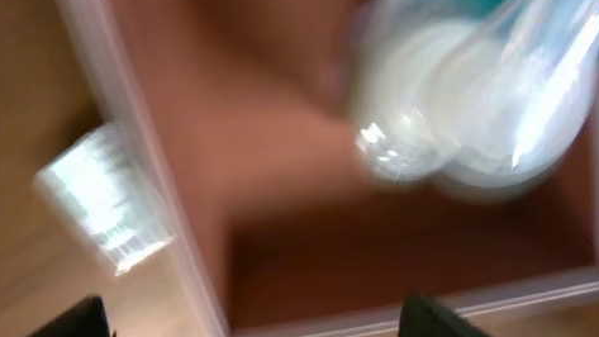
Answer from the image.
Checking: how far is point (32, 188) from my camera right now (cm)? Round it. About 28cm
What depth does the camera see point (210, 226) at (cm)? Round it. About 27cm
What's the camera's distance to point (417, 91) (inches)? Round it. About 6in
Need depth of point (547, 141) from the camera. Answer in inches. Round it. About 6in
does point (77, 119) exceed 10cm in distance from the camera Yes
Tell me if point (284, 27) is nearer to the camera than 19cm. No
